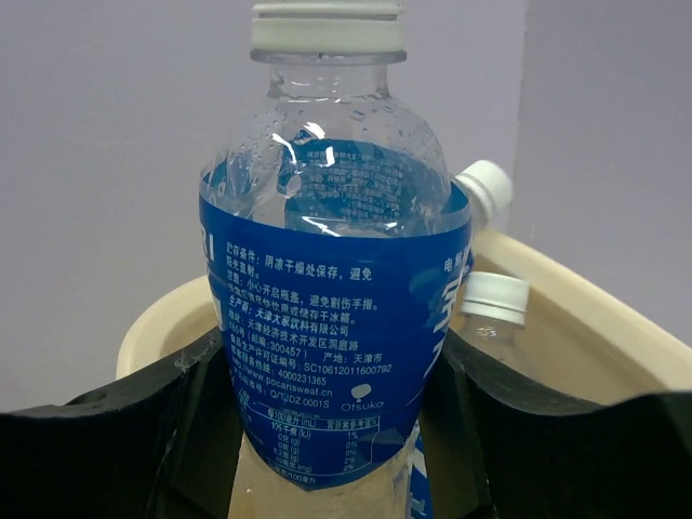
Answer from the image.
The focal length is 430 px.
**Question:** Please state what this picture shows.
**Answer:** The picture shows a clear plastic bottle with a blue label and a white cap held between two black gripper fingers, with a cream-coloured container behind it.

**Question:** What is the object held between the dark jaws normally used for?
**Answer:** Holding a drink.

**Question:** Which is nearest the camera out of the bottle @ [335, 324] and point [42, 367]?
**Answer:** The bottle @ [335, 324].

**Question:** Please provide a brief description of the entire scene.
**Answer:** A transparent bottle with a blue label printed in white text is gripped upright in the foreground. Behind it stands a cream-coloured container with further white-capped bottles in it. The background is a plain, pale greyish-purple wall.

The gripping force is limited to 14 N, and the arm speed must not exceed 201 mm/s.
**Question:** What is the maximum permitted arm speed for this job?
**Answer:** The maximum permitted arm speed is 201 mm/s.

